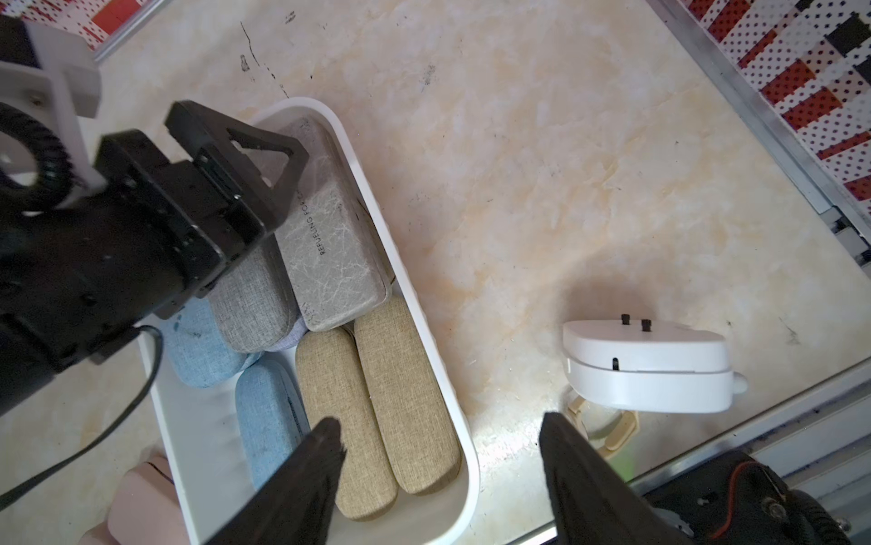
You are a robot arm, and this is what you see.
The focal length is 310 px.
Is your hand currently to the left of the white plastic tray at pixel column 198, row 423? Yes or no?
no
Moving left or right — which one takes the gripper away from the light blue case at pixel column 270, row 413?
right
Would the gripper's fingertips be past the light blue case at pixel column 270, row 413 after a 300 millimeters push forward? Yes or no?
yes
